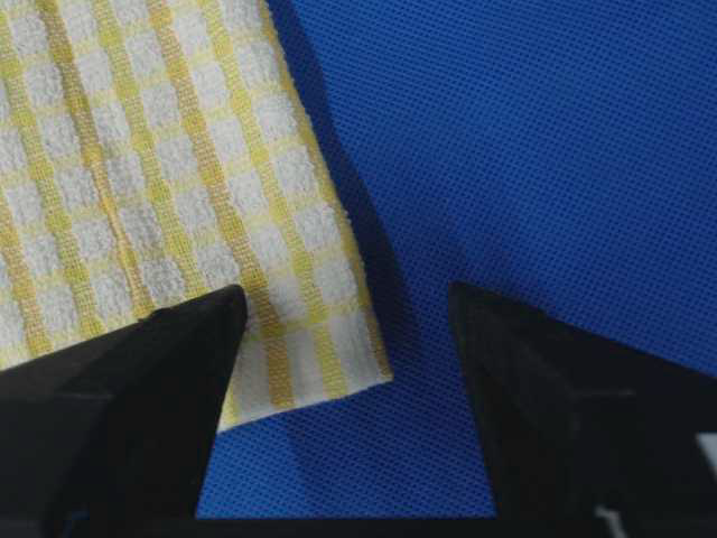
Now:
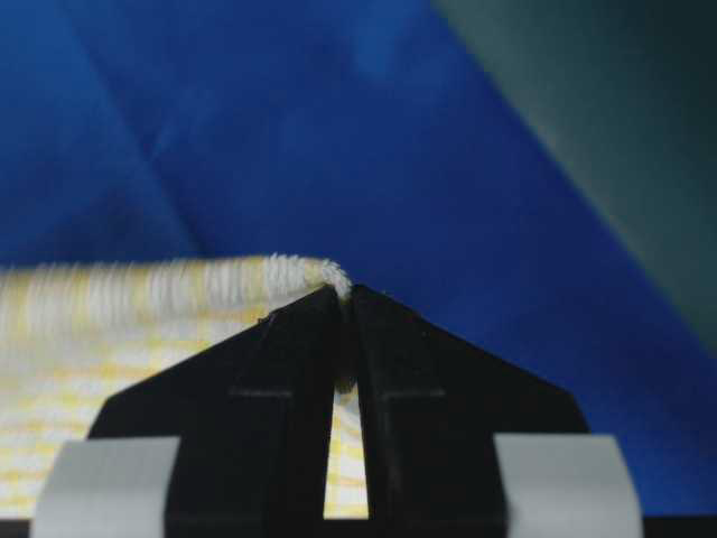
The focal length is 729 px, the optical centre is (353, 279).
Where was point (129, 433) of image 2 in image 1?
on the gripper
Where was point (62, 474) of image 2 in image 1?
moved
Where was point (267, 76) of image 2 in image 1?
out of view
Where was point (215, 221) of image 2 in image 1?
out of view
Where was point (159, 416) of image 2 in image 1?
on the gripper
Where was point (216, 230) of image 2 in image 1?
out of view
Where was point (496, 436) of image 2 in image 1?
on the gripper
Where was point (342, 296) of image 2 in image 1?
on the gripper
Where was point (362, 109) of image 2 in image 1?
out of view
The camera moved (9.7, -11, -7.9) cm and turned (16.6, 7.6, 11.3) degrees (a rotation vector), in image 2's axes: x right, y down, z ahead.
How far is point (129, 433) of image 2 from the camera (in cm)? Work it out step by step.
Same point in image 1: it moves with the camera, so can't triangulate
Estimated depth ≈ 8.0 cm
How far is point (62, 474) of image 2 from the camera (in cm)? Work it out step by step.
Same point in image 1: it moved, so can't triangulate
Estimated depth ≈ 7.7 cm
